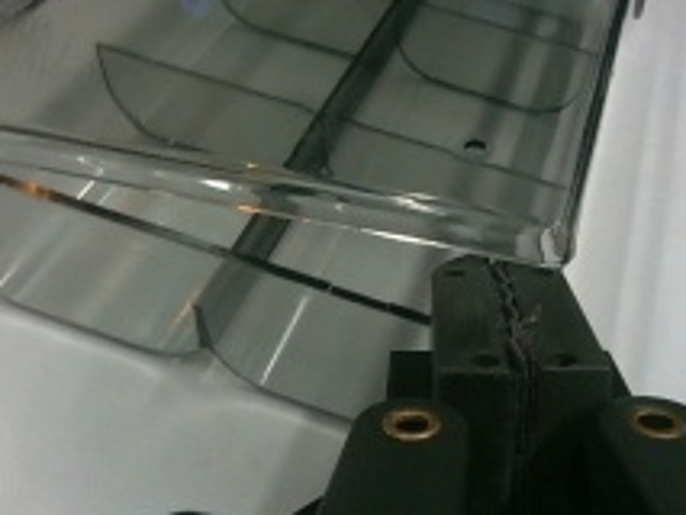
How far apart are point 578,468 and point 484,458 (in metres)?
0.011

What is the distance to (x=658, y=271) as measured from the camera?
18.0cm

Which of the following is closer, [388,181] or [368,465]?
[368,465]

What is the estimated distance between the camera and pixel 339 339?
0.124 m

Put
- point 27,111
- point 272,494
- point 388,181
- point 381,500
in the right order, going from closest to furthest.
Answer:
point 381,500, point 272,494, point 27,111, point 388,181

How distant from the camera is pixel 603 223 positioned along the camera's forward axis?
190 mm

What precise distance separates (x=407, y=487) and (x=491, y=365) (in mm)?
21

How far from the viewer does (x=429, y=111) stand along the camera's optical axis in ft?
0.706

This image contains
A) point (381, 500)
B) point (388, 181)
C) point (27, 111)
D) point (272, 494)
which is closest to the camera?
point (381, 500)

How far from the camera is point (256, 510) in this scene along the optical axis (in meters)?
0.136

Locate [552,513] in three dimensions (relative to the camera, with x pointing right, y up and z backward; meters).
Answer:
(0.024, -0.029, -0.077)

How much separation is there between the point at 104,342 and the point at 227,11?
0.127 meters

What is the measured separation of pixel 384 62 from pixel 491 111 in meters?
0.037

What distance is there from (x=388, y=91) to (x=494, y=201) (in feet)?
0.175

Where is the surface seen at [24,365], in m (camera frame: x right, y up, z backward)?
(-0.067, -0.023, -0.155)

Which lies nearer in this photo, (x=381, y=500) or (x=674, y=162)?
(x=381, y=500)

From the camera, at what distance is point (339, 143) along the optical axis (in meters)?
0.199

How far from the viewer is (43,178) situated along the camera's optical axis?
125mm

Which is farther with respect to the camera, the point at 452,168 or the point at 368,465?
the point at 452,168

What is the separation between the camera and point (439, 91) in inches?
8.72

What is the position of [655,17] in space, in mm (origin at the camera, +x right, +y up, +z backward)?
(121, 93, -261)

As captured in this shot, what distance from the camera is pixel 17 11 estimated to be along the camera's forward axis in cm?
15.8

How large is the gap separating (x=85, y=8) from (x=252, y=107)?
5.2 centimetres
